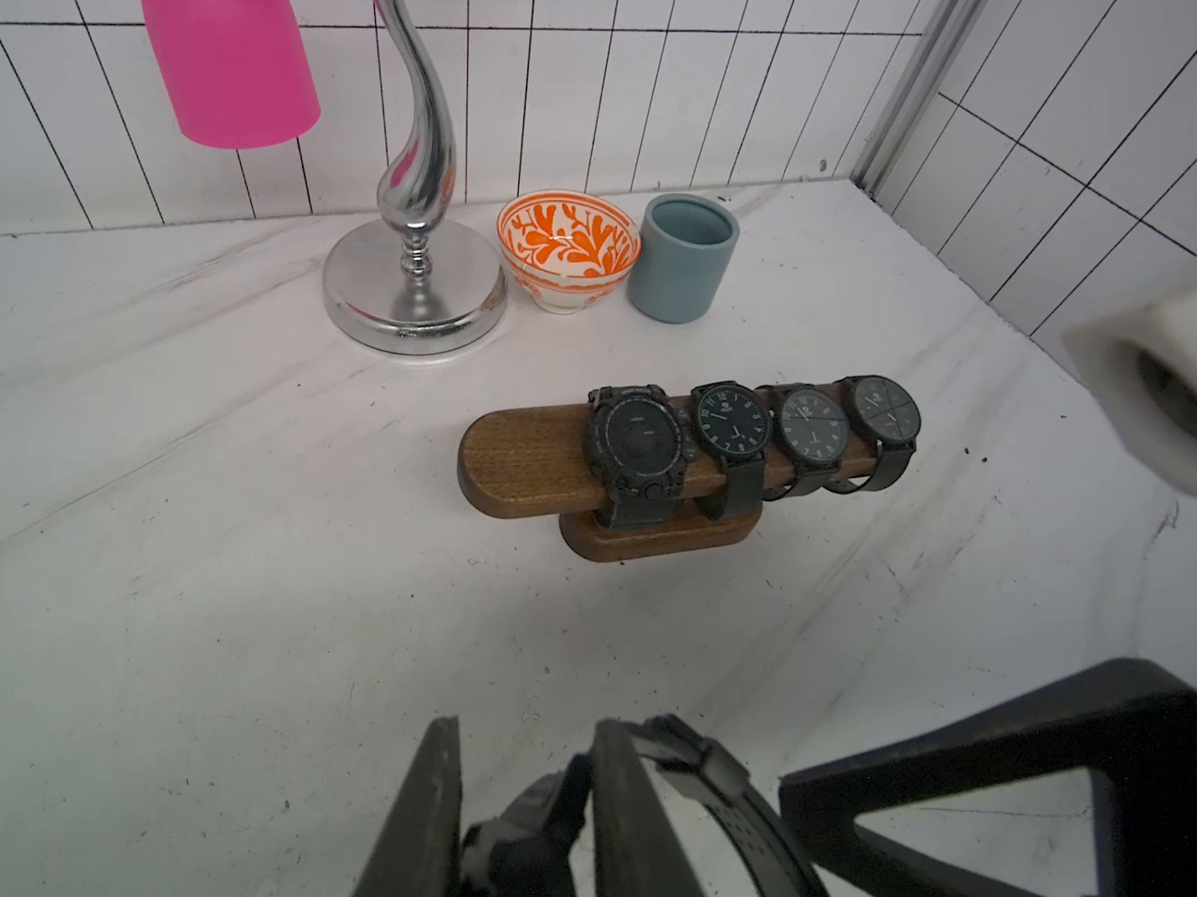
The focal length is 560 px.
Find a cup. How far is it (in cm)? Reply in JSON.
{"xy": [685, 259], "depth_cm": 42.3}
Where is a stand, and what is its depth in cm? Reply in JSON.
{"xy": [521, 460], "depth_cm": 26.6}
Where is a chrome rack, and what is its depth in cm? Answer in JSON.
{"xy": [413, 297], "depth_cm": 41.9}
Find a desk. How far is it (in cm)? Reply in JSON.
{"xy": [36, 531], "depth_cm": 30.4}
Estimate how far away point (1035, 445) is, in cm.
43.0
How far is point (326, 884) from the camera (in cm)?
23.1
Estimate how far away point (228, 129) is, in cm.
32.2
